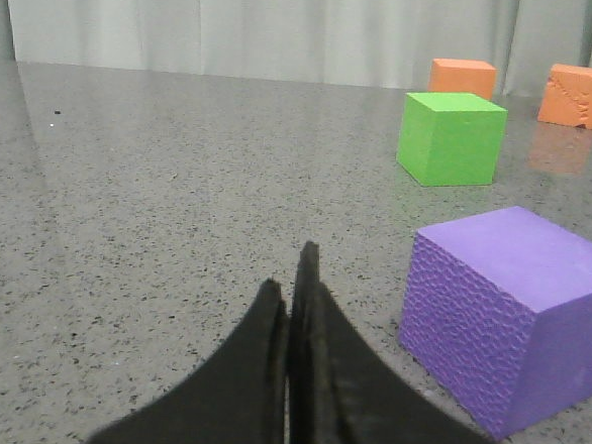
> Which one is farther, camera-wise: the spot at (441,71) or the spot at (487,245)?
the spot at (441,71)
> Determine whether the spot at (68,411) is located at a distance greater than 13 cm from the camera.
yes
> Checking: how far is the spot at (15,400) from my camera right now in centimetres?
19.1 cm
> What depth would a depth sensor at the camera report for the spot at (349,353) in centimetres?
8.6 cm
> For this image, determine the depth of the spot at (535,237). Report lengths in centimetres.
20.0 cm
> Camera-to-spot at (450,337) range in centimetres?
19.6 cm
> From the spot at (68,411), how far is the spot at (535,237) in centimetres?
19.2 cm
